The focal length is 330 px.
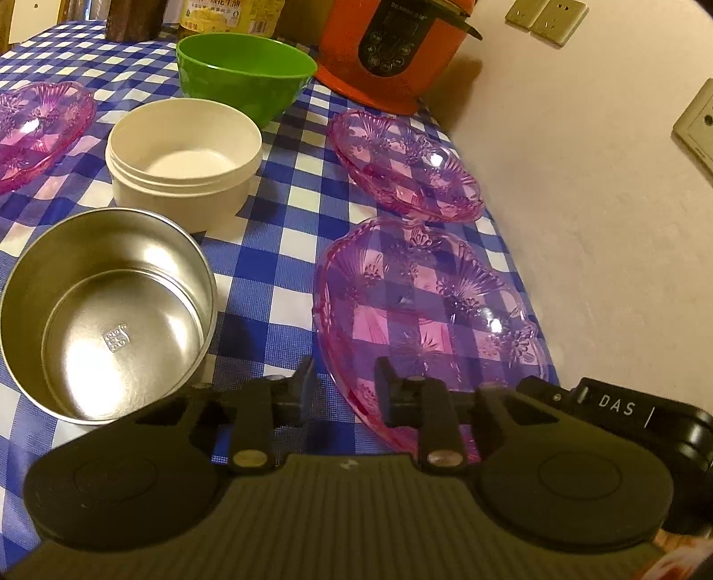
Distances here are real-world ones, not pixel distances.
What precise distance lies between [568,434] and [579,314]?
0.282m

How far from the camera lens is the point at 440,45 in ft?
1.245

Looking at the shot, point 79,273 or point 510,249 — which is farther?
point 510,249

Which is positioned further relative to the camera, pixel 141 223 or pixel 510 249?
pixel 510 249

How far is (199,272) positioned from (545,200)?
36.7 centimetres

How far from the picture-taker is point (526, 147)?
366mm

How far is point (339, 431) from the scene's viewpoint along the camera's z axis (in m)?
0.174

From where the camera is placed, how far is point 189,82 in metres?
0.240

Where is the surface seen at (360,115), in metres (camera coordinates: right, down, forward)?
(0.014, -0.186, 0.340)

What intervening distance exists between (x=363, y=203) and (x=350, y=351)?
15.8 cm

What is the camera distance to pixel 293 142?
0.328m

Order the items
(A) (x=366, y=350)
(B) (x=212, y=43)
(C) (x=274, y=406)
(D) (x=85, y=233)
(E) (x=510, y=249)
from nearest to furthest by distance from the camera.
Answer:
(C) (x=274, y=406), (D) (x=85, y=233), (A) (x=366, y=350), (B) (x=212, y=43), (E) (x=510, y=249)

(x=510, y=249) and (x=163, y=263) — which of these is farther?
(x=510, y=249)

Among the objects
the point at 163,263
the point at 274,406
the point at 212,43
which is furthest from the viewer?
the point at 212,43

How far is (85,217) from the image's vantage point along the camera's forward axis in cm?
13.4

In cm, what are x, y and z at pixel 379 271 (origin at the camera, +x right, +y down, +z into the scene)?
(2.5, -0.8, 26.1)

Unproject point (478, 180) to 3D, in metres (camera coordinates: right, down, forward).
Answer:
(0.195, -0.151, 0.453)

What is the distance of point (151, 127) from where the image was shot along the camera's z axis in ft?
0.707

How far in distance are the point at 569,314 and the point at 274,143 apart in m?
0.352

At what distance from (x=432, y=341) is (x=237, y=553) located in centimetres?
22.1

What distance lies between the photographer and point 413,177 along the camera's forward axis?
1.219ft

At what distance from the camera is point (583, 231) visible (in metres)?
0.281

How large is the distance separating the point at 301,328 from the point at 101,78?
1.391 ft
